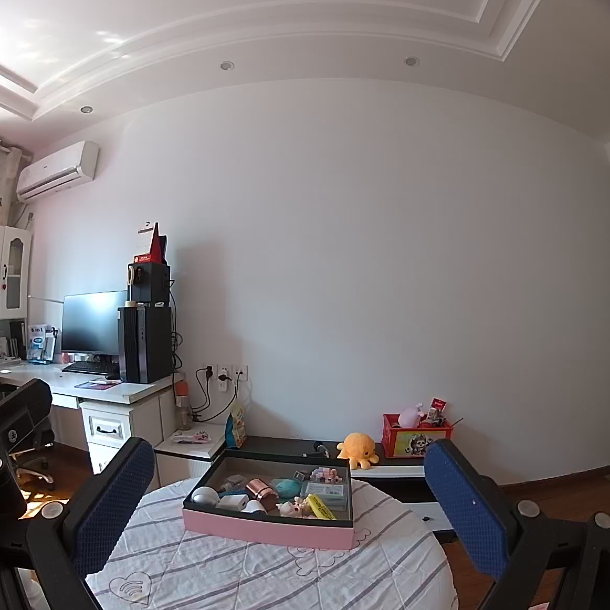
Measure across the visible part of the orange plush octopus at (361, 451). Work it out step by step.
Real span ≈ 16.7 cm
Edge pixels: (338, 451), (375, 451)
Apparent span = 375 − 338 = 37 px
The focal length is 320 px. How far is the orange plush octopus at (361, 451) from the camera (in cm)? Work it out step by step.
Distance from the camera = focal length × real span / apparent span = 320 × 16.7 / 37 = 144.4 cm
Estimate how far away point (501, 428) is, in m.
1.560
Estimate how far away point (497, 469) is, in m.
1.582
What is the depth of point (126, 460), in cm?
8.5
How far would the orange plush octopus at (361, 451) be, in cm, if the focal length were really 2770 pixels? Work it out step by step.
Distance from the camera = focal length × real span / apparent span = 2770 × 16.7 / 37 = 1250.2 cm
